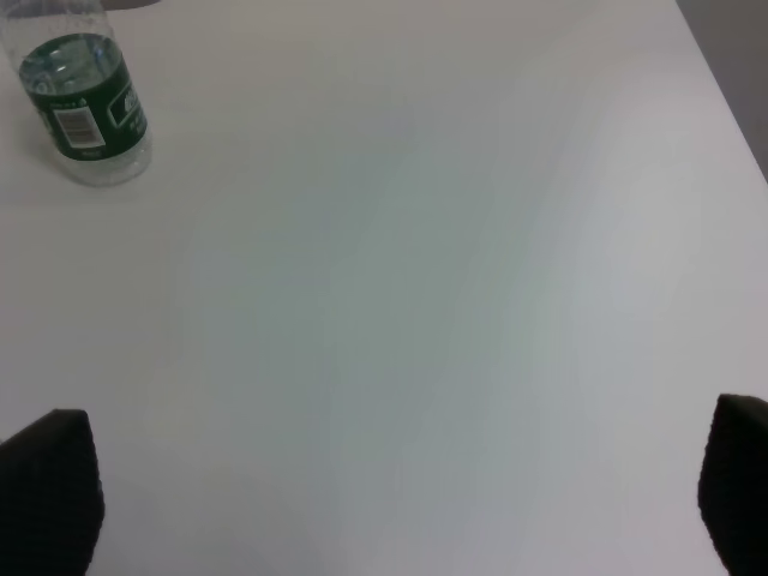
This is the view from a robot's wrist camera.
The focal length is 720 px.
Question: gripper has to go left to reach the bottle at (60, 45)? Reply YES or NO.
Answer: YES.

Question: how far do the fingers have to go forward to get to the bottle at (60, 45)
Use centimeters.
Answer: About 30.6 centimeters.

